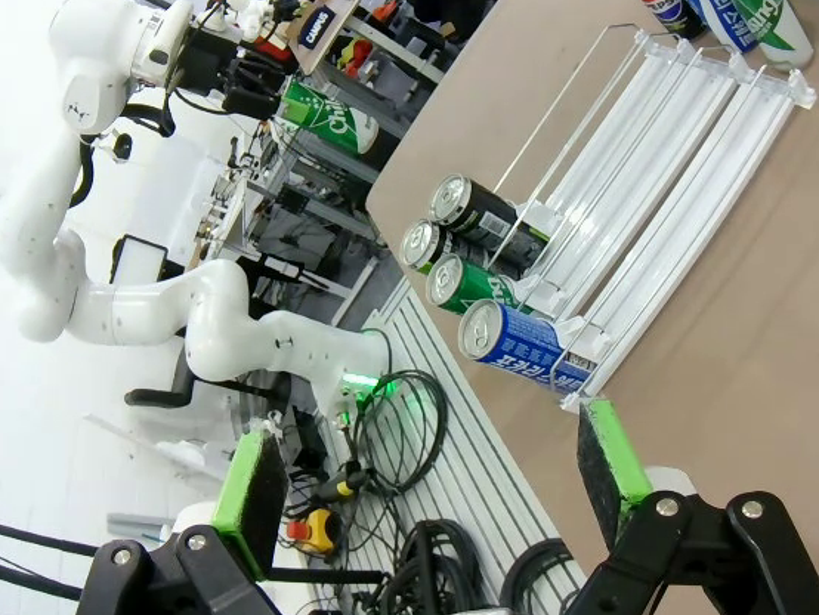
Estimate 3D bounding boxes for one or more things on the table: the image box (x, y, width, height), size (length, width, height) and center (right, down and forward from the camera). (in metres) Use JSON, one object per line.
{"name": "white wire rack", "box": [497, 25, 319, 383], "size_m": [0.367, 0.292, 0.046], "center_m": [0.214, -0.141, 0.522]}

